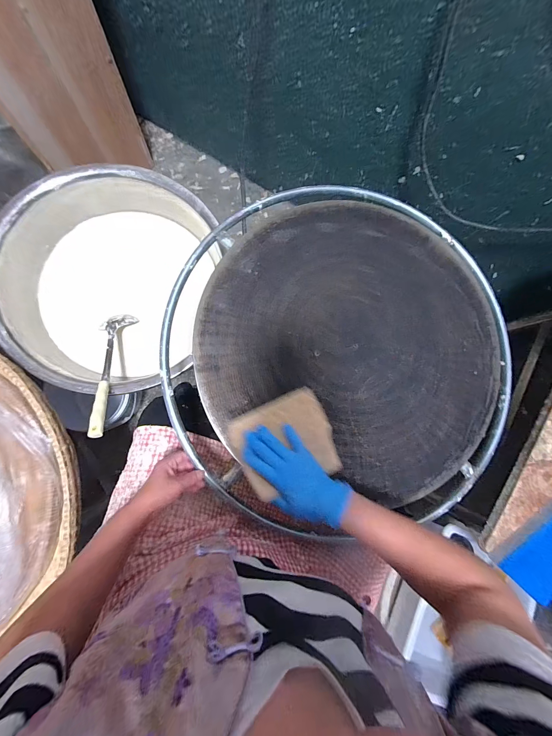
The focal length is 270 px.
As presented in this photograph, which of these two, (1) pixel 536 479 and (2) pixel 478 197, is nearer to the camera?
(1) pixel 536 479

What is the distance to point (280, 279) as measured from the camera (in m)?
0.509

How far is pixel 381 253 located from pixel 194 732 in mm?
631

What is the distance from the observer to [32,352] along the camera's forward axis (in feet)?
2.020

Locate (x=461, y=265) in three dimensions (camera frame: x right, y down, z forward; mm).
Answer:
(380, -209, 557)

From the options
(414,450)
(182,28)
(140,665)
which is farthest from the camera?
(182,28)

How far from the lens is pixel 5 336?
0.602 metres

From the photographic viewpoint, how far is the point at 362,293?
52.8 cm

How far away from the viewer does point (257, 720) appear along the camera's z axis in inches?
6.43

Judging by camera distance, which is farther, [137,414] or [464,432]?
[137,414]

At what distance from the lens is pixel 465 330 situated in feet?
1.761

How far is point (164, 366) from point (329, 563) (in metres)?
0.489

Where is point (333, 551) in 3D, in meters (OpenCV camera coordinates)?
(0.114, 0.365, 0.540)

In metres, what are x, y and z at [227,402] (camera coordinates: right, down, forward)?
(-0.084, 0.061, 0.473)

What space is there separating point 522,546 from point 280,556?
0.460m

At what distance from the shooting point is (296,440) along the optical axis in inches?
18.23

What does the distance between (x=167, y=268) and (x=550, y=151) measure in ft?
3.301

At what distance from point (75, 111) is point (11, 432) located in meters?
0.842

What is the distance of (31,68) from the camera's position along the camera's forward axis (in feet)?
1.978

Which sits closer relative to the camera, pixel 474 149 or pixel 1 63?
pixel 1 63

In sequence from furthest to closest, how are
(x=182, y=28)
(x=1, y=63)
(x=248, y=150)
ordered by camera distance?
(x=248, y=150)
(x=182, y=28)
(x=1, y=63)

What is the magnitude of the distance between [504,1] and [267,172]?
74.6 cm

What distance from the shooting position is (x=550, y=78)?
526mm
